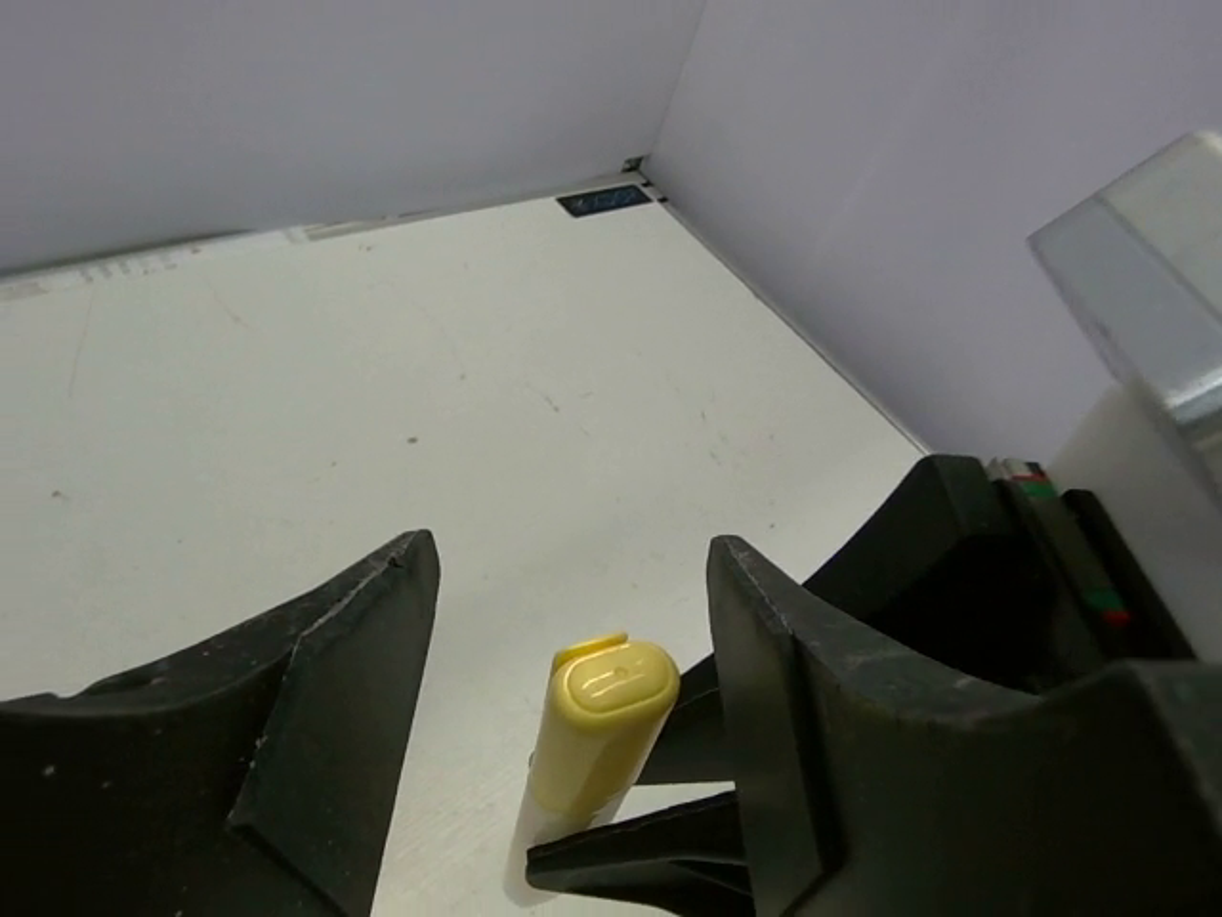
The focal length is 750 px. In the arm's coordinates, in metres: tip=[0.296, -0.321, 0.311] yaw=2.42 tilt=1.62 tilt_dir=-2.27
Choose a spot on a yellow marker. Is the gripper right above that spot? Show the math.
Yellow marker: pixel (613, 686)
Going straight down, the gripper lands at: (410, 888)
Gap right in the image ≈ 0.006 m
Gap up in the image ≈ -0.032 m, after correcting for the viewing angle (in raw pixels, the point is above the landing spot)
Image right, in the arm's axes = (cos(yaw), sin(yaw)) = (cos(2.42), sin(2.42)) = (-0.751, 0.661)
Image up, in the arm's axes = (-sin(yaw), cos(yaw)) = (-0.661, -0.751)
Move = gap right · image right + gap up · image up = 0.006 · (-0.751, 0.661) + (-0.032) · (-0.661, -0.751) = (0.017, 0.028) m
New position = tip + move = (0.296, -0.321) + (0.017, 0.028) = (0.313, -0.293) m
Length of the move = √(0.017² + 0.028²) = 0.033 m
Lined up (within 0.02 m)? 0.033 ≥ 0.02, so no
